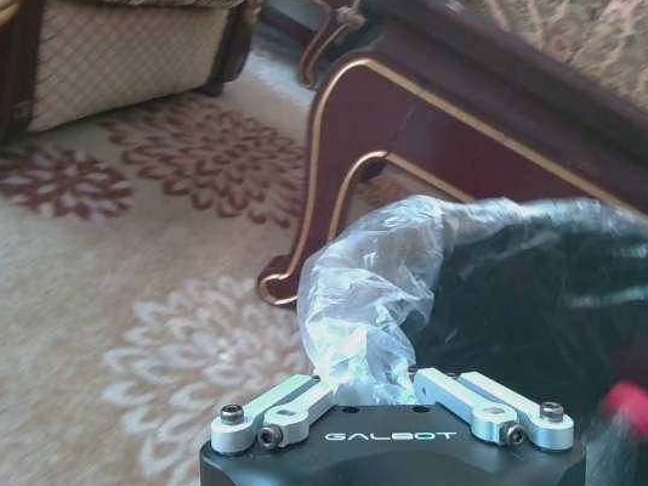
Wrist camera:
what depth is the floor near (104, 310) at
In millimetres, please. About 639 millimetres
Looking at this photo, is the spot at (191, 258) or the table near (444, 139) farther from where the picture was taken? The spot at (191, 258)
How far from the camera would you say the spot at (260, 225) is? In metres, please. About 0.971 metres
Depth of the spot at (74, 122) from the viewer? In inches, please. About 38.5 inches
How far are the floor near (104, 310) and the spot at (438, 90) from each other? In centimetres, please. About 51.2 centimetres
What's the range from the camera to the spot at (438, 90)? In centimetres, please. About 58.4 centimetres
